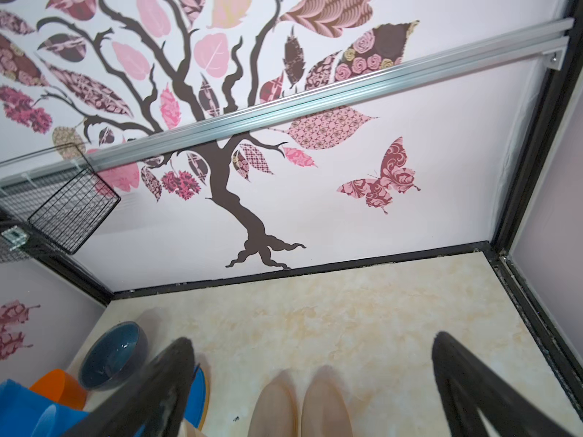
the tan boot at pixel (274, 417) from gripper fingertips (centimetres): 45
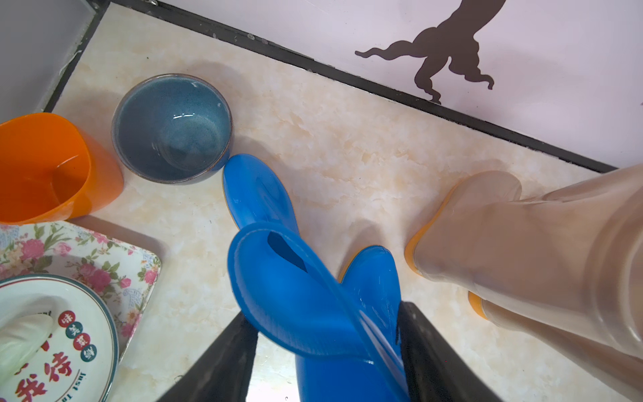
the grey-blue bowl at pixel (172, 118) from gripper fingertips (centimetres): 36
